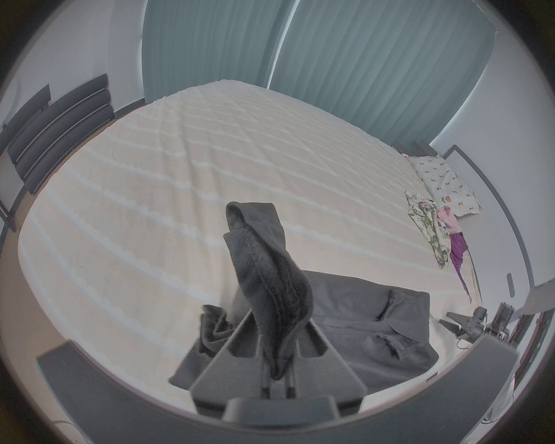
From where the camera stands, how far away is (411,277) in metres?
0.29

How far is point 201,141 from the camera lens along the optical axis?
12.85 inches

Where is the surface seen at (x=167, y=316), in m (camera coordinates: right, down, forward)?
(-0.135, 0.117, 0.141)

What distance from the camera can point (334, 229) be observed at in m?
0.30

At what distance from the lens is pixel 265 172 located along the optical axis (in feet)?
1.07

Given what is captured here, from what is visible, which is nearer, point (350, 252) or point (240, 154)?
point (350, 252)

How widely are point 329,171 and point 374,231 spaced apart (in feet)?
0.69

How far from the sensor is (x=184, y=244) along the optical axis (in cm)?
19.5

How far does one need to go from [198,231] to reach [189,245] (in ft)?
0.08

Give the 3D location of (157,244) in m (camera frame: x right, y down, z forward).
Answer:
(-0.173, 0.033, 0.181)

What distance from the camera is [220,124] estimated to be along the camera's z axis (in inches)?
15.57

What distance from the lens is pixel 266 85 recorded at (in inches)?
41.93

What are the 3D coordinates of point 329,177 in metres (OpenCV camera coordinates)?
(0.145, -0.124, 0.395)

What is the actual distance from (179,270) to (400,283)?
1.445 feet

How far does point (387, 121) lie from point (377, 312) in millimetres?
1717

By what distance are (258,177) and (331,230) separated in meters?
0.19

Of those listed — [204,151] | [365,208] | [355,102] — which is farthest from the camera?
[355,102]

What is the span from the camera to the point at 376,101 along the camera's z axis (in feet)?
3.18

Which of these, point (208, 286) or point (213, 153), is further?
point (213, 153)

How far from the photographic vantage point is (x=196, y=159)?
0.939ft

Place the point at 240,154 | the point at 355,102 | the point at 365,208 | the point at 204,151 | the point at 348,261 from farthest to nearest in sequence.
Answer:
1. the point at 355,102
2. the point at 365,208
3. the point at 240,154
4. the point at 204,151
5. the point at 348,261

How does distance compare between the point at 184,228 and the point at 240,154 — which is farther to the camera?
the point at 240,154

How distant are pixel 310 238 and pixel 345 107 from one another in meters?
1.49
